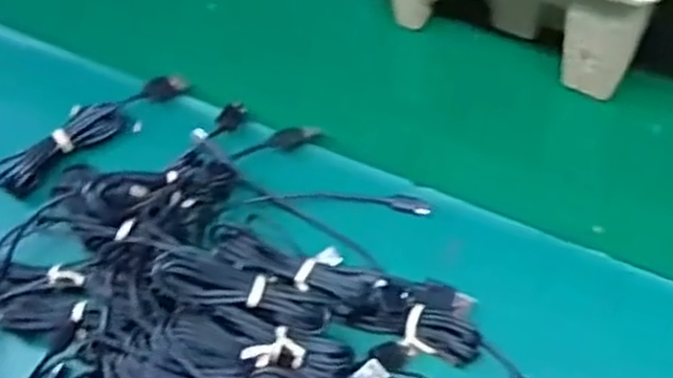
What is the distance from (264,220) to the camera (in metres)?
0.457

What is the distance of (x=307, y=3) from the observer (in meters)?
1.019

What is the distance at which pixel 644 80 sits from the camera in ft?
1.737

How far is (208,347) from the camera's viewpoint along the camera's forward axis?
0.374m

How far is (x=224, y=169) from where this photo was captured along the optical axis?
1.602 ft

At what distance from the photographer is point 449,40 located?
56.8cm

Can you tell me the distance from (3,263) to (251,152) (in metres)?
0.163

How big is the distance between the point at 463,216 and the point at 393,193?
4.6 centimetres

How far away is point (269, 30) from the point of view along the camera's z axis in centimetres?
102.7

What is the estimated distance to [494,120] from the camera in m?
0.580

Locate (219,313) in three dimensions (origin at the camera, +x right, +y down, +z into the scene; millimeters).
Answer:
(-60, 64, 401)

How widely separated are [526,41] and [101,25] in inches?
20.41

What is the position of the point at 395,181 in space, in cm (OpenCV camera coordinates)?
(3.7, -0.4, 49.6)

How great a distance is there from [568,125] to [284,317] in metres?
0.269

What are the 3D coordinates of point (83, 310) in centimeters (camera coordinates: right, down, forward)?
(-14.5, 7.1, 45.1)

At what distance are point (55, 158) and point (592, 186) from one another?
0.371 m

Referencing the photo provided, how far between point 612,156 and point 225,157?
27.0 centimetres

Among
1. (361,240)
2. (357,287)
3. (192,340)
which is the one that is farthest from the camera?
(361,240)

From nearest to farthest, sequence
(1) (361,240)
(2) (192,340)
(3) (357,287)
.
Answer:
(2) (192,340)
(3) (357,287)
(1) (361,240)

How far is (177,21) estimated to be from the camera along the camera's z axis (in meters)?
0.950

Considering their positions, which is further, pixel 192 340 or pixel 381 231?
pixel 381 231

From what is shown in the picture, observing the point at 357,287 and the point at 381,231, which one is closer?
the point at 357,287
